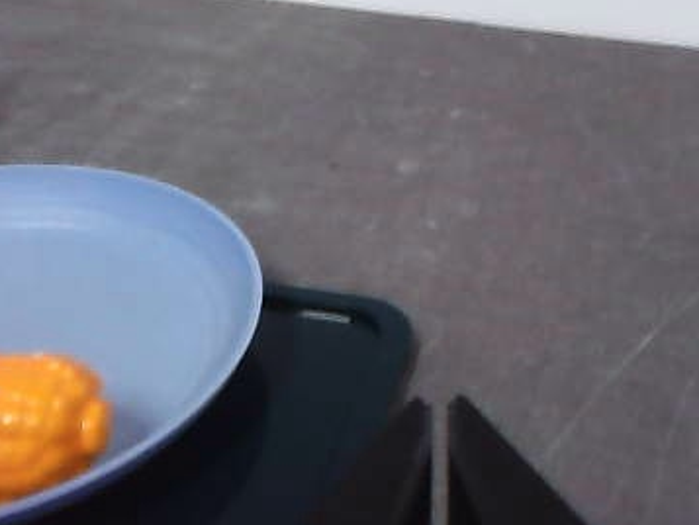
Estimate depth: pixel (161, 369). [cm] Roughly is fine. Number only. 33
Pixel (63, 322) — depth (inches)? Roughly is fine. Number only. 14
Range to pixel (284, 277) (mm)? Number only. 394
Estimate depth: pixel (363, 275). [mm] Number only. 397
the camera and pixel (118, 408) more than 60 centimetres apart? nope
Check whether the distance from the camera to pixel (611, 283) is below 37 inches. yep
